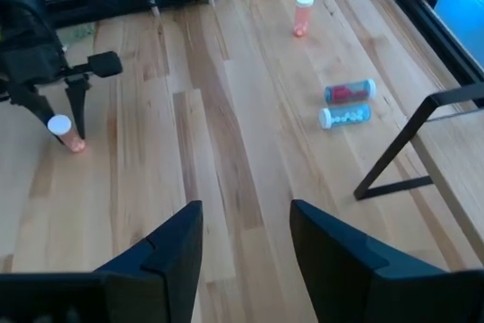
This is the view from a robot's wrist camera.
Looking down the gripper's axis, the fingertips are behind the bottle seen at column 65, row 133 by 260 mm.
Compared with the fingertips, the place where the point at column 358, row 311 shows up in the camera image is lower.
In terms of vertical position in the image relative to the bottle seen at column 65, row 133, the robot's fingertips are further down.
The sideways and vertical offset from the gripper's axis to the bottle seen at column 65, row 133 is 212 mm left and 39 mm down.
